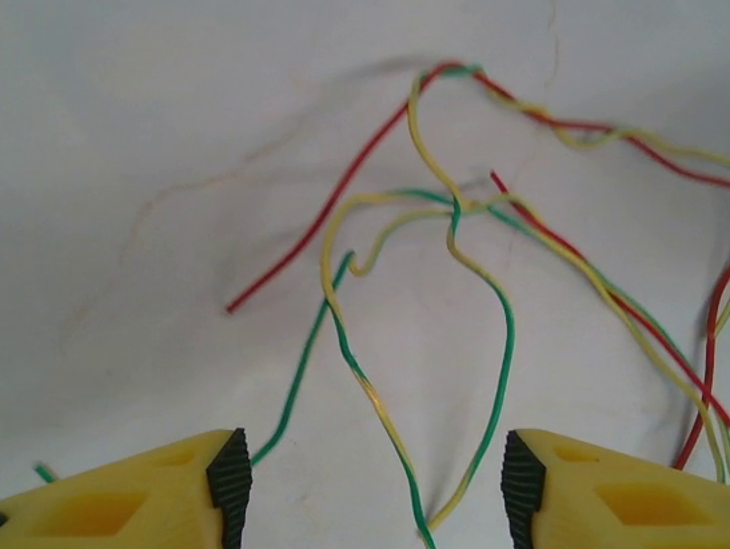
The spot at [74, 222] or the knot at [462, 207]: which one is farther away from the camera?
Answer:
The more distant is the knot at [462, 207].
